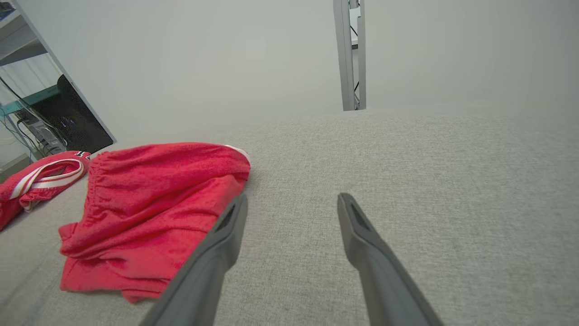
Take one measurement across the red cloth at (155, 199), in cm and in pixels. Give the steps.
Actual size ~ 12.6 cm
Endpoints: (111, 289), (183, 143)
Size in pixels = sqrt((183 - 111)**2 + (289 - 143)**2) = 163 px
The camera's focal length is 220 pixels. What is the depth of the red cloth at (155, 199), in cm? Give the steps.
Depth = focal length * actual size / size in pixels = 220 * 12.6 / 163 = 17.0 cm
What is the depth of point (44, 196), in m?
0.344
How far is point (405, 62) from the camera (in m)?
0.542
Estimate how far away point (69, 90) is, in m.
1.179
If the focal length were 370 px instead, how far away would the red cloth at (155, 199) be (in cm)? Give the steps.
Depth = focal length * actual size / size in pixels = 370 * 12.6 / 163 = 28.6 cm
